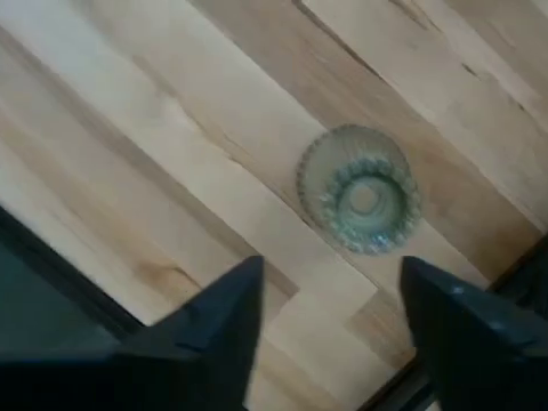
Q: Let me know the depth of the pale-green holder at (360, 204).
A: 23.5 cm
Q: Estimate depth: the surface at (206, 331).
A: 6.4 cm
Q: please estimate depth for the surface at (368, 42)
A: 21.8 cm
Q: Given the surface at (379, 46) and the surface at (320, 383), return the one closer to the camera.
A: The surface at (379, 46)
Q: I need to know: is the surface at (131, 214) over 10 cm from the camera?
A: Yes
Q: am i right that the surface at (303, 59) is further from camera than the surface at (273, 349)
A: No
Q: What is the true 3D distance from the surface at (303, 59) to the pale-green holder at (360, 204)?
A: 9.7 cm
